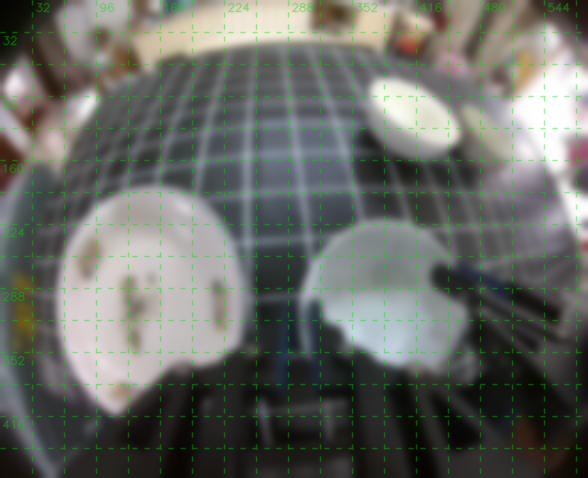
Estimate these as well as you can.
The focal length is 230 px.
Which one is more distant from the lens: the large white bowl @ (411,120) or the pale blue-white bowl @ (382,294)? Of the large white bowl @ (411,120) and the pale blue-white bowl @ (382,294), the one sitting further away is the large white bowl.
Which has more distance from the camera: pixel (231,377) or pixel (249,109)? Checking pixel (249,109) against pixel (231,377), the farther from the camera turns out to be pixel (249,109).
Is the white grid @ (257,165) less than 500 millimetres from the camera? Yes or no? yes
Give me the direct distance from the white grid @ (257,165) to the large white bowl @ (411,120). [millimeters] As the crow flies, the white grid @ (257,165) to the large white bowl @ (411,120) is 200 millimetres.
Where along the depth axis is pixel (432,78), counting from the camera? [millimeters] From the viewpoint of this photo, pixel (432,78) is 318 millimetres away.
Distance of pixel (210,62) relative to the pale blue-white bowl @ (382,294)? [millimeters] distance from the pale blue-white bowl @ (382,294) to pixel (210,62) is roughly 444 millimetres
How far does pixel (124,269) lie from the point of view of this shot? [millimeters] The range from the camera to pixel (124,269) is 146 millimetres.
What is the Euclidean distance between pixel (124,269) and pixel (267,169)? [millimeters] The Euclidean distance from pixel (124,269) to pixel (267,169) measures 160 millimetres.
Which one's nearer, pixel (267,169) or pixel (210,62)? Of pixel (210,62) and pixel (267,169), the one nearer the lens is pixel (267,169).
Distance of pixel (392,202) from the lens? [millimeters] From the look of it, pixel (392,202) is 206 millimetres from the camera.
